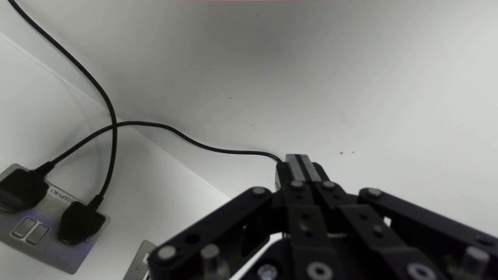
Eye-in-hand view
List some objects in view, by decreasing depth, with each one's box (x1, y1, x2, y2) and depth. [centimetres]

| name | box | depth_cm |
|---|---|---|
| black power plug | [58, 195, 106, 245] | 34.9 |
| black power plug | [0, 169, 49, 213] | 32.9 |

